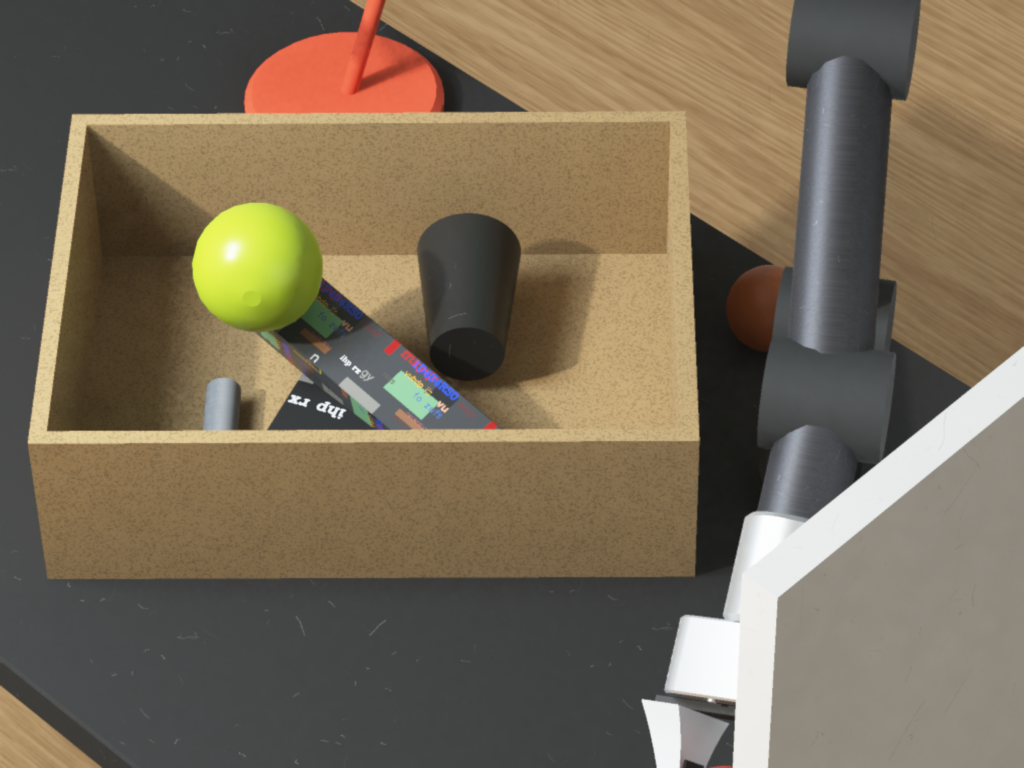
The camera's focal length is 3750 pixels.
How far away does the cup at column 468, row 292 sit from the point where this was shot, in metres?
That's 2.40 meters.

Estimate the camera's range to the spot at pixel column 757, row 80. Answer in metres.
Depth: 3.81 meters.

the depth at the spot at pixel column 100, row 734, in metres?
Around 2.23 meters.

